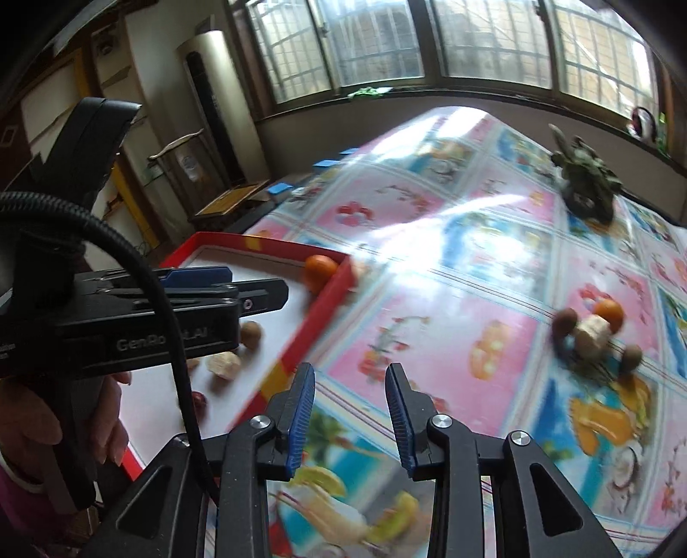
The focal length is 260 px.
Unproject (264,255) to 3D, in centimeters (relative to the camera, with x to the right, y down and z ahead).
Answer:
(-9.6, -5.9, 29.8)

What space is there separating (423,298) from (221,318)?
0.571ft

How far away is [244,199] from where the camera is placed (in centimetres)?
133.9

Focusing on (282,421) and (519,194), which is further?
(519,194)

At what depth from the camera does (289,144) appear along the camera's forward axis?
159.6cm

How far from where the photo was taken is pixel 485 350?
0.568 feet

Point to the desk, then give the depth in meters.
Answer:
(451,326), 0.194 meters

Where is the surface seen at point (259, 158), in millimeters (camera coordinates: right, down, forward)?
(-641, -1090, 1675)

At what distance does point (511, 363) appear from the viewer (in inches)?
6.30

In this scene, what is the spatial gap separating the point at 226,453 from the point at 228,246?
1.035ft

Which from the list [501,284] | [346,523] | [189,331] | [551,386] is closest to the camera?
[189,331]

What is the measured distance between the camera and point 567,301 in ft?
0.58

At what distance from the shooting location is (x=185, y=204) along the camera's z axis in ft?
4.61

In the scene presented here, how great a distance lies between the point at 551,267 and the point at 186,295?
0.30 metres

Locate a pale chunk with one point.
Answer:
(595, 337)

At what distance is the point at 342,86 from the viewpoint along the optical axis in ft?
4.05

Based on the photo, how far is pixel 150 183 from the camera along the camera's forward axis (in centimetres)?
134.8

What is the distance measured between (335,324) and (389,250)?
0.11 meters

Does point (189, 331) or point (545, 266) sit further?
point (545, 266)
